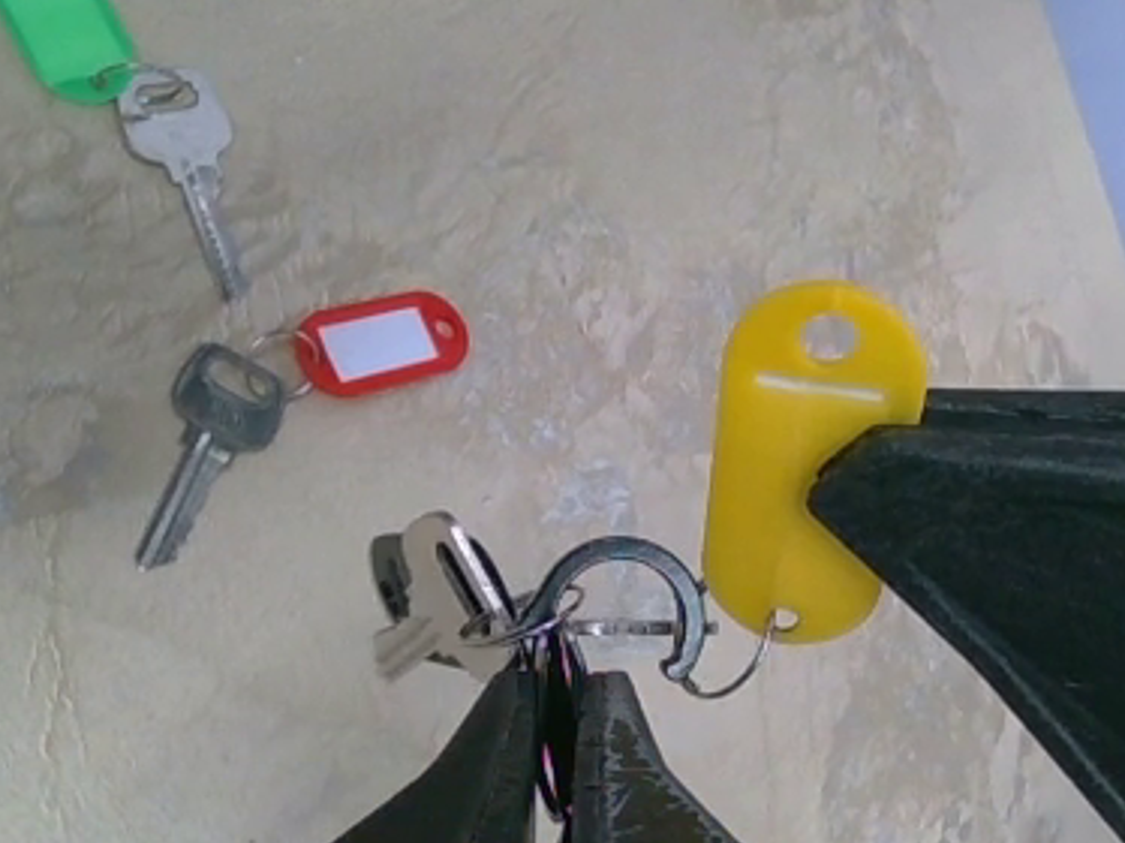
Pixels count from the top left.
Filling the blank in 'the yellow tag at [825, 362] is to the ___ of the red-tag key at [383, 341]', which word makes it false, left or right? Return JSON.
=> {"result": "left"}
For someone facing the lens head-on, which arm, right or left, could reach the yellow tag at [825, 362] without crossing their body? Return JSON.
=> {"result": "left"}
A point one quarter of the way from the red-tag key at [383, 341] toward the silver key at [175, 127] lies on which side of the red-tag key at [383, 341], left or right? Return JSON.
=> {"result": "left"}
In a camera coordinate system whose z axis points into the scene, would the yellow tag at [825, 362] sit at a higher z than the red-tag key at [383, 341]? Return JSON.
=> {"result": "no"}
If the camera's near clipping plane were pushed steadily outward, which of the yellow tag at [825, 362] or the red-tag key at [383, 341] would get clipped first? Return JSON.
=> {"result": "the yellow tag"}
